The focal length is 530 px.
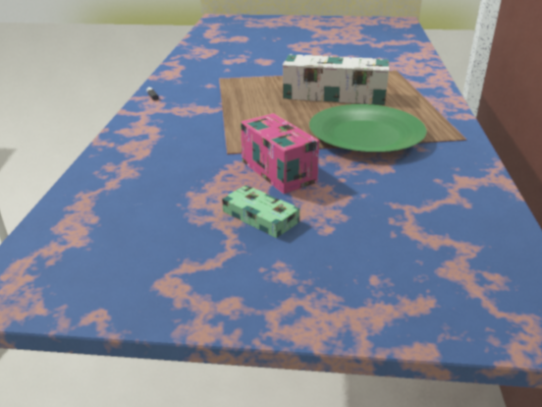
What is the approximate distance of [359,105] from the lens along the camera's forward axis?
1062mm

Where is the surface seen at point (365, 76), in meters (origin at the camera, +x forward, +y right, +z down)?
(1.087, 0.195, -0.262)

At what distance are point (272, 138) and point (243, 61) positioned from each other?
640 millimetres

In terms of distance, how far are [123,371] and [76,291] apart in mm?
1159

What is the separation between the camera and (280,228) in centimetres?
71.4

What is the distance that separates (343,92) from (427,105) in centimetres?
17.8

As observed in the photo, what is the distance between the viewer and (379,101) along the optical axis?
3.641 ft

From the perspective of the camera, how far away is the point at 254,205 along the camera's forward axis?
741 mm

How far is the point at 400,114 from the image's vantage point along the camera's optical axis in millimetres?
1028

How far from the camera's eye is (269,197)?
76.1 centimetres

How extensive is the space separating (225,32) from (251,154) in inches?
35.25

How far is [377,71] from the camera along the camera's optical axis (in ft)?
3.53

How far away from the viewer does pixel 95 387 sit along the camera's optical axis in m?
1.62

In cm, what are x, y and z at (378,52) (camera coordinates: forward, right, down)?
(144.5, 29.4, -41.2)

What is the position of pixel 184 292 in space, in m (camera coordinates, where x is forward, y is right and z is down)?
(0.625, -0.102, 0.105)

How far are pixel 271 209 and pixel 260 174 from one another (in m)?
0.14

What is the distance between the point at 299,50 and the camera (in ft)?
4.81

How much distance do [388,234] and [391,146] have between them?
9.77 inches
